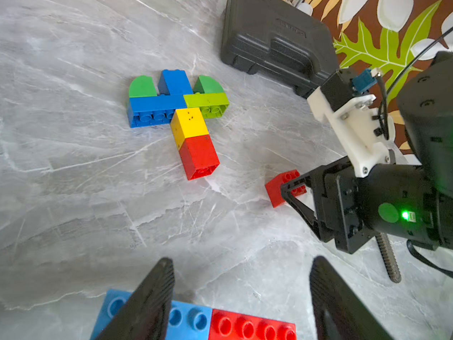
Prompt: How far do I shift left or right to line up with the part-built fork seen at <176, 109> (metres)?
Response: left: 0.079 m

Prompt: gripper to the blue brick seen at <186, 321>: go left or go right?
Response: left

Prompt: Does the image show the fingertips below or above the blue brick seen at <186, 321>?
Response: above

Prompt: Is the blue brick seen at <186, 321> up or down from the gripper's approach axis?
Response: down

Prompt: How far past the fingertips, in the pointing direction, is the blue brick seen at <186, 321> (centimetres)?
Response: ~1.9 cm

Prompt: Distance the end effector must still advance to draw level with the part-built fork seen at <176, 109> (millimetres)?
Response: ~214 mm

